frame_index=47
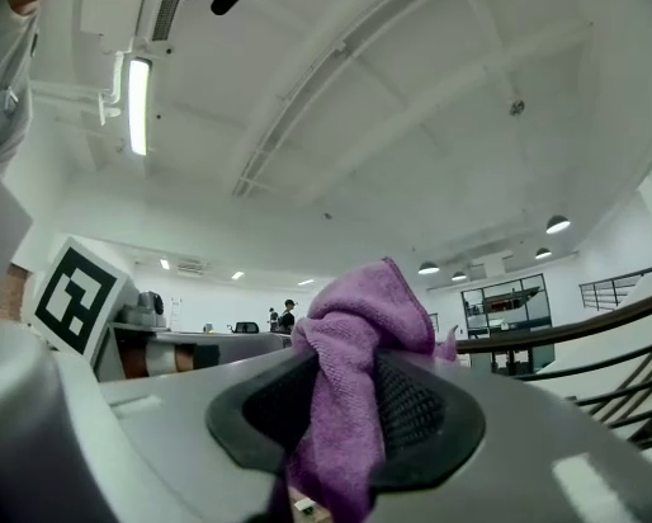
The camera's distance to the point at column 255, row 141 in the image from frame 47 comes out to 7 ft.
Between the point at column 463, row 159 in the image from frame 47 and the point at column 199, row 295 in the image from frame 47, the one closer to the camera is the point at column 463, row 159 in the image from frame 47.
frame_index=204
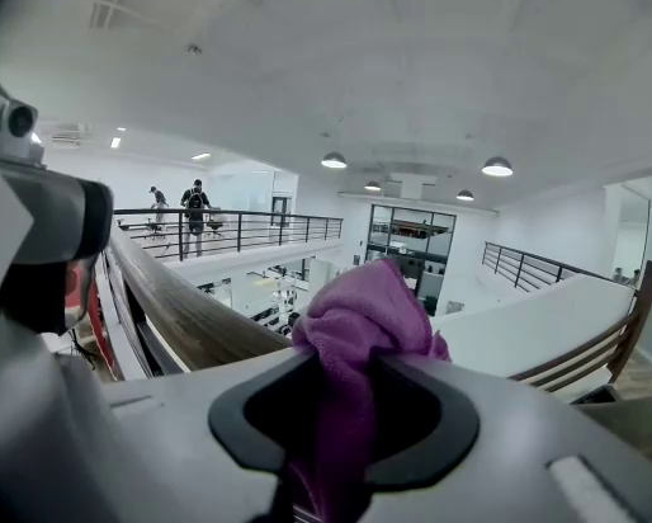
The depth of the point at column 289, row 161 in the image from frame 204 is 15 ft.
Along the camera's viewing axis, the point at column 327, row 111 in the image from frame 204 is 12 ft out.
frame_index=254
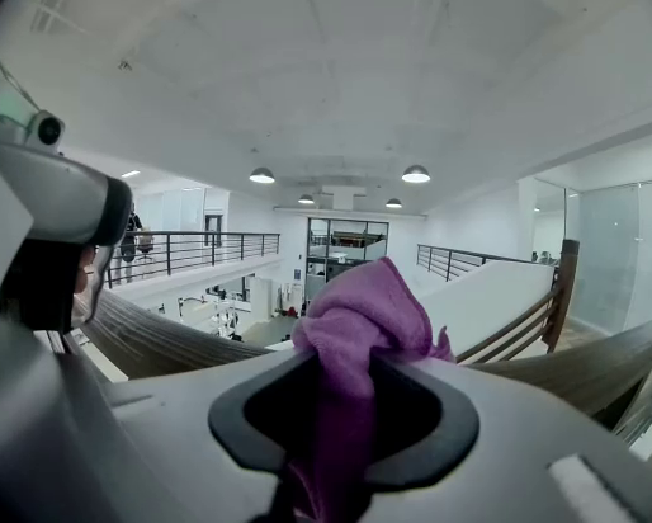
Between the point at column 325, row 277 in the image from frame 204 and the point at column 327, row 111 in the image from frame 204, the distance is 22 ft.
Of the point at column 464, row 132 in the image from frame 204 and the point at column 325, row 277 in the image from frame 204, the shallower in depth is the point at column 464, row 132 in the image from frame 204.
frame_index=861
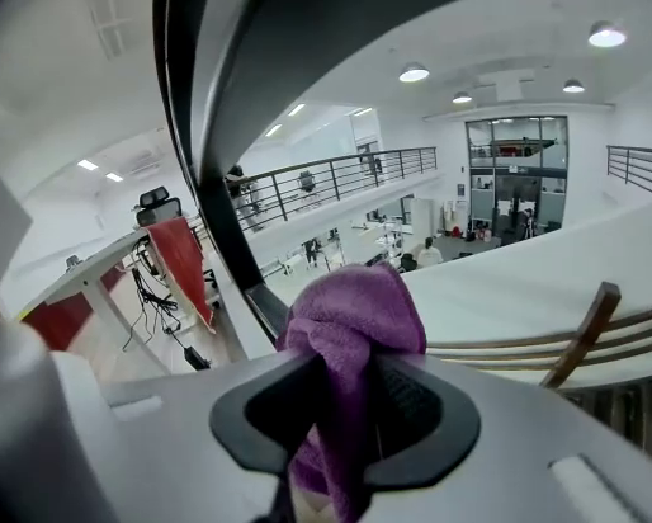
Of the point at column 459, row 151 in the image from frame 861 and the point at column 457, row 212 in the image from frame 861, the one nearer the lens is the point at column 459, row 151 in the image from frame 861.
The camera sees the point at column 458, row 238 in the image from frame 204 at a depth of 20 ft.
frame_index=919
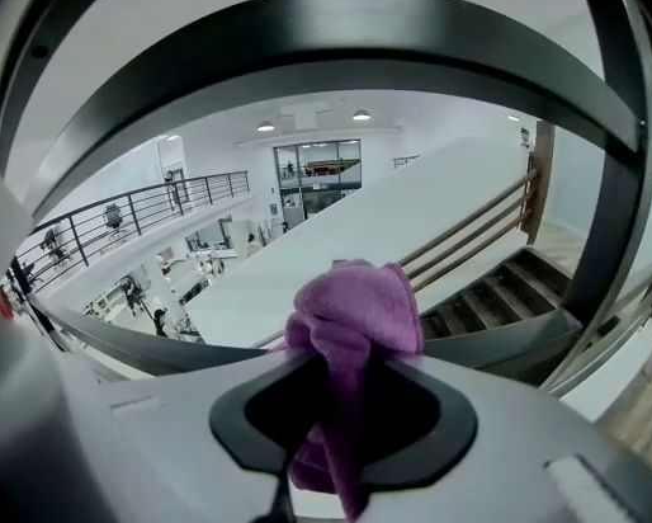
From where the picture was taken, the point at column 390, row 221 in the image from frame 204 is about 25 ft away.
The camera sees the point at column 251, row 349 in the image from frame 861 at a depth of 3 ft.
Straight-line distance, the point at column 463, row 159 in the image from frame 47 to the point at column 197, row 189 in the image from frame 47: 16 ft.
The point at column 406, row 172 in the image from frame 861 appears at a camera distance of 17 ft.
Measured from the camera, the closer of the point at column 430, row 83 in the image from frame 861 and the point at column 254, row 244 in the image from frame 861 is the point at column 254, row 244 in the image from frame 861.
